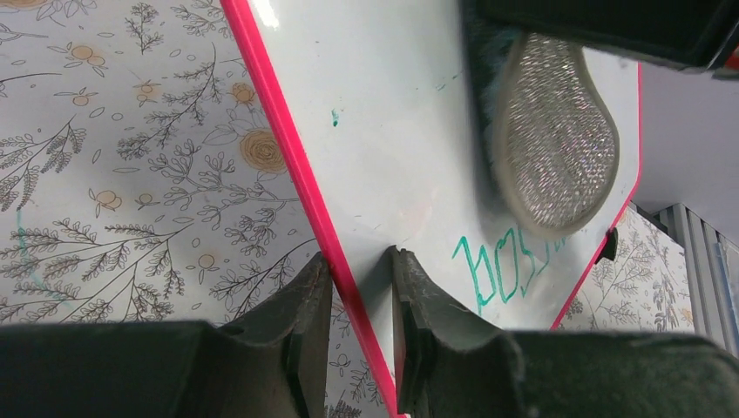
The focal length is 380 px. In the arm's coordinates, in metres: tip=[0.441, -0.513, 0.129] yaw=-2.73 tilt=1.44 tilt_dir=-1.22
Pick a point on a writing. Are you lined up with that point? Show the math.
Writing: at (511, 250)
Going straight down, the gripper lands at: (365, 259)
Error right in the picture ≈ 0.100 m
Error up in the picture ≈ 0.033 m
Picture right, in the arm's axes = (cos(yaw), sin(yaw)) = (cos(-2.73), sin(-2.73)) = (-0.916, -0.400)
Picture up, in the arm's axes = (-sin(yaw), cos(yaw)) = (0.400, -0.916)
Move = error right × picture right + error up × picture up = 0.100 × (-0.916, -0.400) + 0.033 × (0.400, -0.916) = (-0.078, -0.070) m
Goal = tip + move = (0.441, -0.513) + (-0.078, -0.070) = (0.363, -0.583) m
Distance to move = √((-0.078)² + (-0.070)²) = 0.105 m
Lined up (within 0.02 m)? 0.105 ≥ 0.02, so no
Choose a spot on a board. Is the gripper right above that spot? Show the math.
Board: at (355, 63)
Going straight down, the gripper lands at: (365, 259)
Error right in the picture ≈ -0.026 m
Error up in the picture ≈ 0.044 m
Picture right, in the arm's axes = (cos(yaw), sin(yaw)) = (cos(-2.73), sin(-2.73)) = (-0.916, -0.400)
Picture up, in the arm's axes = (-sin(yaw), cos(yaw)) = (0.400, -0.916)
Move = error right × picture right + error up × picture up = -0.026 × (-0.916, -0.400) + 0.044 × (0.400, -0.916) = (0.041, -0.030) m
Goal = tip + move = (0.441, -0.513) + (0.041, -0.030) = (0.482, -0.543) m
Distance to move = √(0.041² + (-0.030)²) = 0.051 m
Lined up (within 0.02 m)? 0.051 ≥ 0.02, so no
